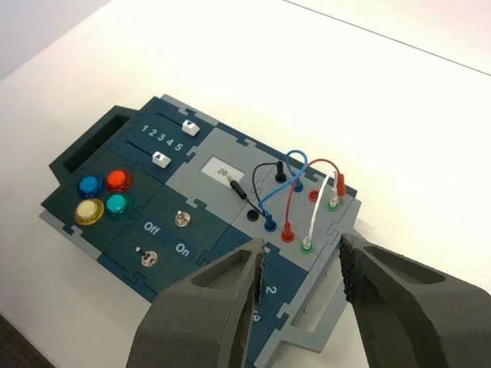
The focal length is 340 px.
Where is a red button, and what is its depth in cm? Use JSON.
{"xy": [116, 179], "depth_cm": 39.2}
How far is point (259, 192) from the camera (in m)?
0.38
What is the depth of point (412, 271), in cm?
9.7
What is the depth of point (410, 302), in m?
0.08
